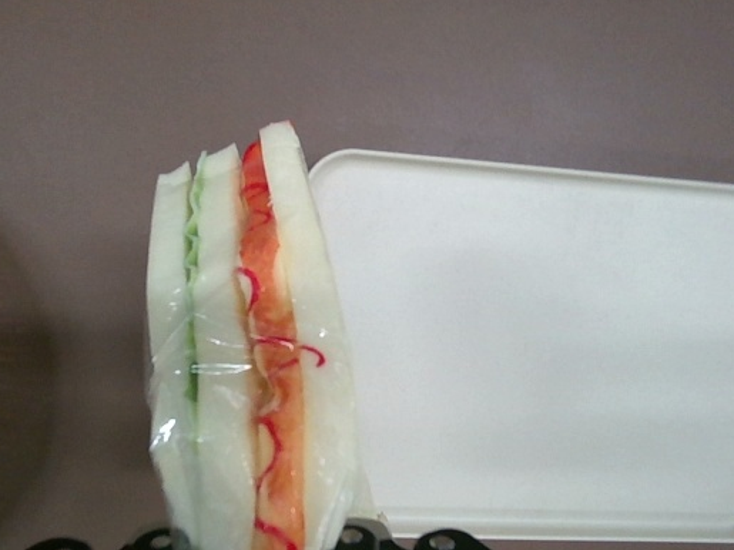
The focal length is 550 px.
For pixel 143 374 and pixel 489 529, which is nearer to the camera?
pixel 143 374

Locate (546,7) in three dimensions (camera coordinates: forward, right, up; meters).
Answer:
(0.381, 0.119, 0.177)

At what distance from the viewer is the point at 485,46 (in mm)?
378

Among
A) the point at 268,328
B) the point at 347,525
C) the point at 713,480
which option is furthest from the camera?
the point at 713,480

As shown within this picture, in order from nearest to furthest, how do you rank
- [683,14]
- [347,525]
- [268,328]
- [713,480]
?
1. [347,525]
2. [268,328]
3. [683,14]
4. [713,480]

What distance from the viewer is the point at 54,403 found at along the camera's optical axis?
360 millimetres

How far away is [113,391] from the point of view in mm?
365

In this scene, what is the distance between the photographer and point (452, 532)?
11.0 cm

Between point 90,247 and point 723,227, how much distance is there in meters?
0.441

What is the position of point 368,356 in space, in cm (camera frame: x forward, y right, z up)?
(38.2, 0.1, -5.7)

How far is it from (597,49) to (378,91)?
153 millimetres

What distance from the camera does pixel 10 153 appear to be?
345 mm

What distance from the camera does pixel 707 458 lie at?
0.423 metres

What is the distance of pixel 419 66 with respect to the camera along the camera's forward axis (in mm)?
374

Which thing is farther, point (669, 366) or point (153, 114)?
point (669, 366)

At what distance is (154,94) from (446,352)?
0.849 feet

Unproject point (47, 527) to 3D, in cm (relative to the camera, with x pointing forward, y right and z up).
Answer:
(36.5, -22.2, -17.6)

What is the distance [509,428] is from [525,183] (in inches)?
6.88

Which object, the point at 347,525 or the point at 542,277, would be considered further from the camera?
the point at 542,277

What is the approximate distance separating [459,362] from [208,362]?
0.918 ft

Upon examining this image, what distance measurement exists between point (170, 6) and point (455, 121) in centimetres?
19.6

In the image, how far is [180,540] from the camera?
10.8cm

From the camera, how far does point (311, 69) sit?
1.198 ft
